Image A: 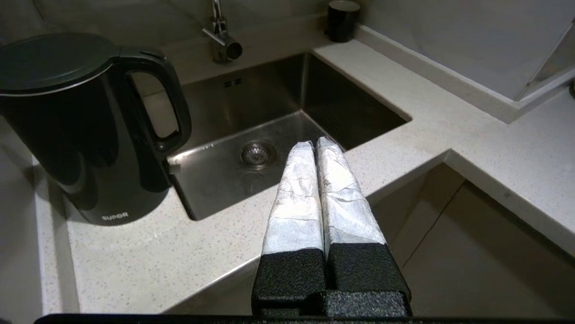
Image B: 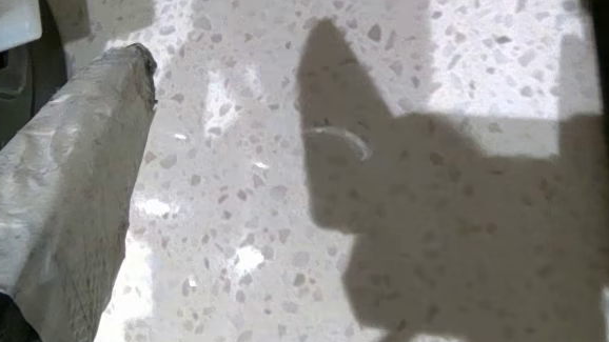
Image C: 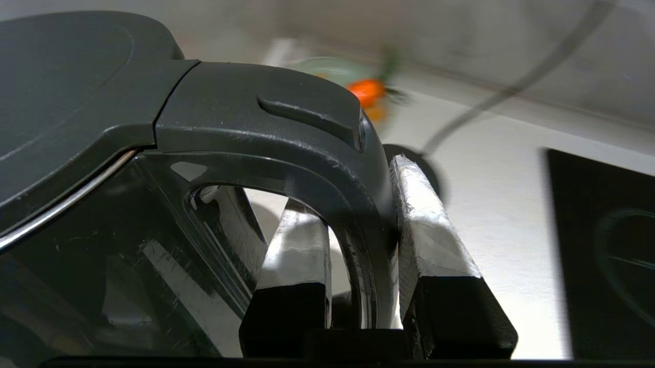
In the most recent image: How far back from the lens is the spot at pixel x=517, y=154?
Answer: ~539 mm
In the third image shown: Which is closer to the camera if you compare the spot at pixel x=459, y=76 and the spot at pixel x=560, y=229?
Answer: the spot at pixel x=560, y=229
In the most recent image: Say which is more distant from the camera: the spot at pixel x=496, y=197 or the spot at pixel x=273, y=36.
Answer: the spot at pixel x=273, y=36
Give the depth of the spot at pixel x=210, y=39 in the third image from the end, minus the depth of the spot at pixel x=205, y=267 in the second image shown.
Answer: 529 mm
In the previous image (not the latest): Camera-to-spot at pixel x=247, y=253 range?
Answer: ~182 mm
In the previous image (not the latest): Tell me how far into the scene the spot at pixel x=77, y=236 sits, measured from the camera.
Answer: ~95 mm
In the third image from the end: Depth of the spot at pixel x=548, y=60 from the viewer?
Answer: ~546 mm
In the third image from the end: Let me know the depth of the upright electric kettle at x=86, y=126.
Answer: ~310 mm
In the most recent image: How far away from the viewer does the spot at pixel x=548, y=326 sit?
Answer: ~397 mm
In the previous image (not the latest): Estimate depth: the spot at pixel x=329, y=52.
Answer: ~180 mm
